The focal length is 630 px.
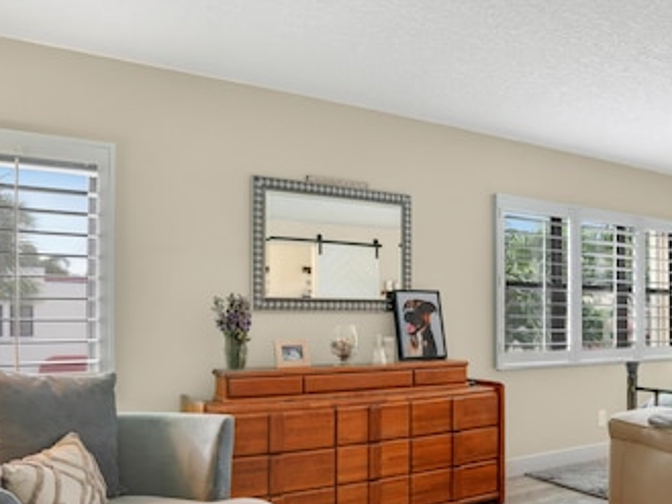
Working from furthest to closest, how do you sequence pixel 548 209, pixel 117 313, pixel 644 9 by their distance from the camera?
pixel 548 209 → pixel 117 313 → pixel 644 9

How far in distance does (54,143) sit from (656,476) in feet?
11.4

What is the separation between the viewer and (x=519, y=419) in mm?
4481

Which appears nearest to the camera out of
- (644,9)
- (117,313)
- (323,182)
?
(644,9)

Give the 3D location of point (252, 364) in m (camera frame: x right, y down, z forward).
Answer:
(-0.47, 0.66, 3.63)

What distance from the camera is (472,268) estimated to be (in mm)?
4419

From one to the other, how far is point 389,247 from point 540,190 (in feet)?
4.91

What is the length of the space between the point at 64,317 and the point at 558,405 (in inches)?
139

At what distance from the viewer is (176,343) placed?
135 inches

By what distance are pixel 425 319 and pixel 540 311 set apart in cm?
115

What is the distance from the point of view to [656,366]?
529 centimetres

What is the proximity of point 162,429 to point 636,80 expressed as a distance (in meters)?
3.07

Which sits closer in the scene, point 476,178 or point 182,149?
point 182,149

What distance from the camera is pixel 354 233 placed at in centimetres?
397

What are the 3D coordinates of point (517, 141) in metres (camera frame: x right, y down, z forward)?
(1.39, -0.82, 4.72)

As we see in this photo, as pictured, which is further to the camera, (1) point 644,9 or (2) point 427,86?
(2) point 427,86

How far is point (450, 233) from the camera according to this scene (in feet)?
14.3

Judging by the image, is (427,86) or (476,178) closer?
(427,86)

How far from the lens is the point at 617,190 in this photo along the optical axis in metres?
5.22

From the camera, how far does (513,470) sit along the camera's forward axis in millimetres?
4378

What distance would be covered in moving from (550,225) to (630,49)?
1884 mm

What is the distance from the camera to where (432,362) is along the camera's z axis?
3.86 metres

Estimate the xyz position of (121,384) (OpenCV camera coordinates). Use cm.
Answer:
(-109, 70, 329)
